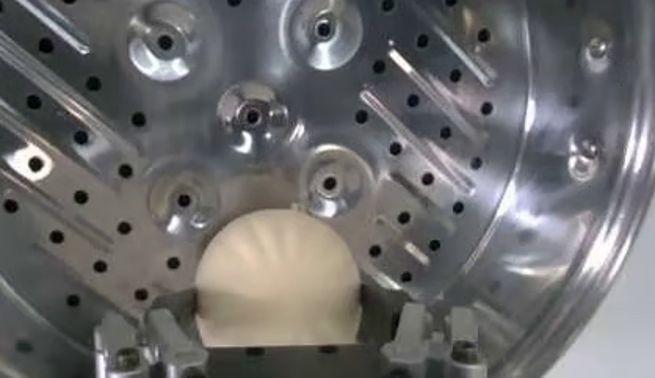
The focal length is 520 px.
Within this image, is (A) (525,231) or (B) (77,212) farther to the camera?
(A) (525,231)

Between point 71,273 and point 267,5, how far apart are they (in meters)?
0.151

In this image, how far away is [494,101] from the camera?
0.864ft

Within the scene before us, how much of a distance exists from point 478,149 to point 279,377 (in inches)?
6.38

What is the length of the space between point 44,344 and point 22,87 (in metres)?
0.114

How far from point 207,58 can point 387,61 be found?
8.3 centimetres

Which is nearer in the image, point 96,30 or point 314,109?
point 96,30

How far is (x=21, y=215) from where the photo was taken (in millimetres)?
216

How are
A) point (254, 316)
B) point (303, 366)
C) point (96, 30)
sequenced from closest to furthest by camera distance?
point (303, 366), point (96, 30), point (254, 316)

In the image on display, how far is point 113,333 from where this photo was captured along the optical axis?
160 mm

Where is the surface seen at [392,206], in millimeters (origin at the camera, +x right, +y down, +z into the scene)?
(31, 8, 260)

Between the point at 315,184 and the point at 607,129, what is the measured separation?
12.4 cm

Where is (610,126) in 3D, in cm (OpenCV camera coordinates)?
(11.4, -2.6, 22.5)

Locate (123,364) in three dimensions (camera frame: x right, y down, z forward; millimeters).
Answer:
(-57, 49, 139)

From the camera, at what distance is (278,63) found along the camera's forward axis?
23.1 centimetres

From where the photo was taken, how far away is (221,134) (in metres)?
0.232

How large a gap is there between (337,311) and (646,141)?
142 mm

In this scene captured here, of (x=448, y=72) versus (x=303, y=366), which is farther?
(x=448, y=72)

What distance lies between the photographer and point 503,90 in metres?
0.263

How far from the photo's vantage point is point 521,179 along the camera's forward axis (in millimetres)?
267

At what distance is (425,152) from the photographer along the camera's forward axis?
0.260 meters

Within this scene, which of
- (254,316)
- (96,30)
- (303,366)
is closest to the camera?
(303,366)

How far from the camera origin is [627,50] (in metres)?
0.212
